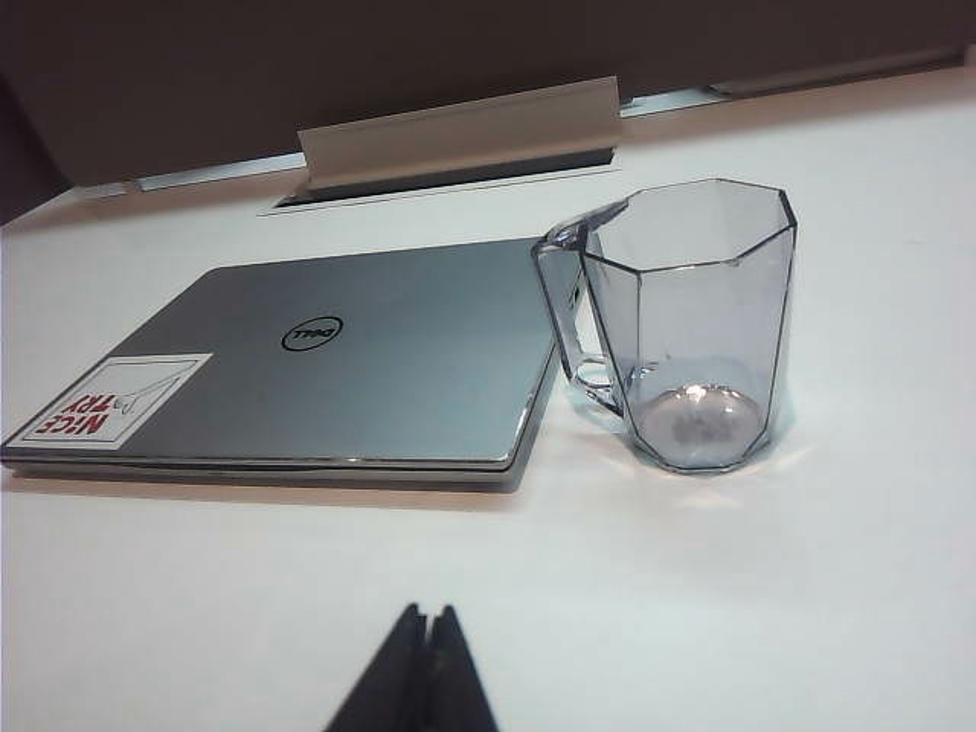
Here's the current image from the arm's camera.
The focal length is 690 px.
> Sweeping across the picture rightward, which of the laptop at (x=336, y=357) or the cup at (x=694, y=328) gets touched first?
The laptop
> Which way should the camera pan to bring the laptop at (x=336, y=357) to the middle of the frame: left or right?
Left
